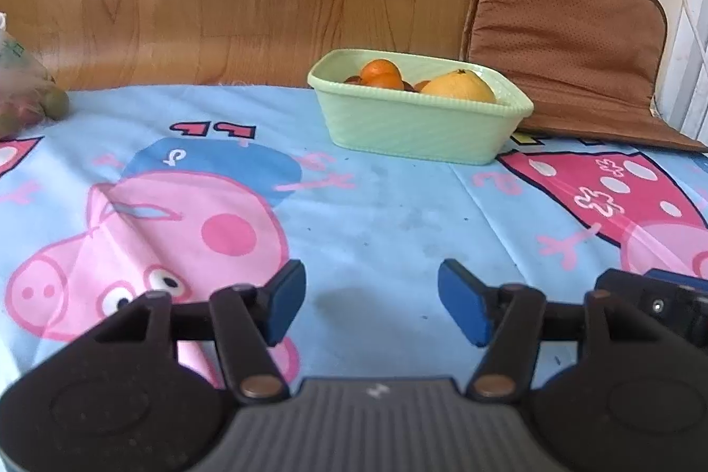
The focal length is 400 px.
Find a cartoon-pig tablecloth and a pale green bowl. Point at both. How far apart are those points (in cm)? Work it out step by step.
Cartoon-pig tablecloth: pixel (368, 215), depth ≈ 23.2 cm
Pale green bowl: pixel (421, 126), depth ≈ 28.4 cm
Gap in the image plane ≈ 7.0 cm
Depth gap = 28.4 − 23.2 = 5.2 cm
Distance = √(gap in the image plane² + depth gap²) = √(7.0² + 5.2²) = 8.7 cm
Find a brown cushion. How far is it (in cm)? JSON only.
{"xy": [569, 41], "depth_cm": 50.3}
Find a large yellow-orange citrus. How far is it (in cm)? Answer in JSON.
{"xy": [458, 86], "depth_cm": 29.6}
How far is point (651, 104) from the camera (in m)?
0.564
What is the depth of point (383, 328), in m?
0.162
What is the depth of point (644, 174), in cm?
33.5
